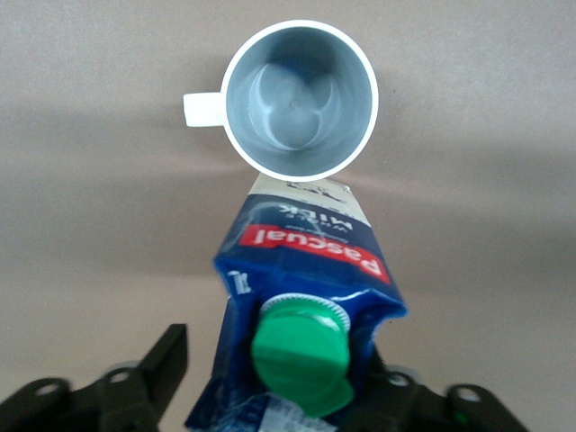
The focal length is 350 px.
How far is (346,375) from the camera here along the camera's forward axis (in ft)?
0.396

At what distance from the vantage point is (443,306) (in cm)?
33.2

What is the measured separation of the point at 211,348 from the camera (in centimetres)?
34.3

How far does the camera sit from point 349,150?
0.658ft

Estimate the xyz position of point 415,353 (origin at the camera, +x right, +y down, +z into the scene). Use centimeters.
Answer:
(12.5, 13.4, 34.8)

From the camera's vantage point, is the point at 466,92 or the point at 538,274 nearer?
the point at 466,92

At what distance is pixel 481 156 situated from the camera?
0.286 meters

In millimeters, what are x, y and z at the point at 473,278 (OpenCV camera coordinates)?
(170, 54, 322)

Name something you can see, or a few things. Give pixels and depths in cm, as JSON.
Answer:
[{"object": "milk", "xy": [301, 297], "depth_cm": 11.5}]

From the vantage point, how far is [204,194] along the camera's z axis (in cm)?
29.4

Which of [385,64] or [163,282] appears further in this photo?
[163,282]

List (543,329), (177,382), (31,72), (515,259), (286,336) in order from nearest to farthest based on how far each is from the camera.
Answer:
(286,336) < (177,382) < (31,72) < (515,259) < (543,329)

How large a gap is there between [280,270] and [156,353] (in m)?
0.059

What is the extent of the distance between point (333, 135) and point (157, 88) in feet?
0.456

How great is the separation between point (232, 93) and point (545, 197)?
0.277 metres

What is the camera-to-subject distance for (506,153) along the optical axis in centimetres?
28.5

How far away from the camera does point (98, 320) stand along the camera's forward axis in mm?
332

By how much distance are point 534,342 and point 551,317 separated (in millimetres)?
31
